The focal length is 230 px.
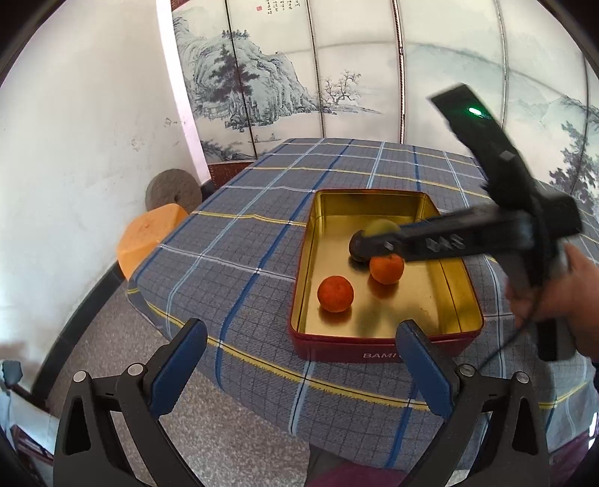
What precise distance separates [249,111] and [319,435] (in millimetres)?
1553

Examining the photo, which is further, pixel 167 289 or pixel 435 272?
pixel 167 289

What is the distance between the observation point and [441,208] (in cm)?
35.5

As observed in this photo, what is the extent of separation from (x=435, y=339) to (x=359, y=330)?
82mm

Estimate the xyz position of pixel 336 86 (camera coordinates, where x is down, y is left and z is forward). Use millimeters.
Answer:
(-856, -184, 944)

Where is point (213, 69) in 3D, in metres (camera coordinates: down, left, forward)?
(-1.196, 0.562, 1.057)

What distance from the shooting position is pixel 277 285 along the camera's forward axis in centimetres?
27.4

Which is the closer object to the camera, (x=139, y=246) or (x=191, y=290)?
(x=191, y=290)

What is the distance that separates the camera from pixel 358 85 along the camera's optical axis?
86.2 cm

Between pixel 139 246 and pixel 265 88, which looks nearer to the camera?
pixel 139 246

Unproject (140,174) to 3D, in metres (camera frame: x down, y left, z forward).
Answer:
(-0.533, 1.075, 1.217)

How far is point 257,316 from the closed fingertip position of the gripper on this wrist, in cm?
12.8

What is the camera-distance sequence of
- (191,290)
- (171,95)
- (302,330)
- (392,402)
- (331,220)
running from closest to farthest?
(392,402)
(302,330)
(191,290)
(331,220)
(171,95)

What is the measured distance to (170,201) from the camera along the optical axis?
1.413m

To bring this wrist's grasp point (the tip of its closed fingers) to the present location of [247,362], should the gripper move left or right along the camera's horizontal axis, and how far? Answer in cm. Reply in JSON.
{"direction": "left", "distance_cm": 5.3}

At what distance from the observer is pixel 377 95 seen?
0.834 m

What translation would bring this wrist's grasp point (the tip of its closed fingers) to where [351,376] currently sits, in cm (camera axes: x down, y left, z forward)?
(7.8, -4.7, 5.6)

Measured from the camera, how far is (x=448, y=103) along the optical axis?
0.307 ft

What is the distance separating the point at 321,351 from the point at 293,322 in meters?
0.035

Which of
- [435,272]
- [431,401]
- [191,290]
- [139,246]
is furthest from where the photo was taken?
[139,246]

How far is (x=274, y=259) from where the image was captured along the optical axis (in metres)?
0.307

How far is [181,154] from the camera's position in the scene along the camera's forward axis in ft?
4.858

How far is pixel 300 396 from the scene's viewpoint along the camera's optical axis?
183 mm

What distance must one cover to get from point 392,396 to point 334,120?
1.257 metres

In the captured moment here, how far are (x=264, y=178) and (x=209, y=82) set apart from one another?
1.266 m

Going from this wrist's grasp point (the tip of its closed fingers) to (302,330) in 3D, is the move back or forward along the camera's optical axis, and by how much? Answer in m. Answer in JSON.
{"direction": "forward", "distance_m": 0.093}

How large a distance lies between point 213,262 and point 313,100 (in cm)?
116.8
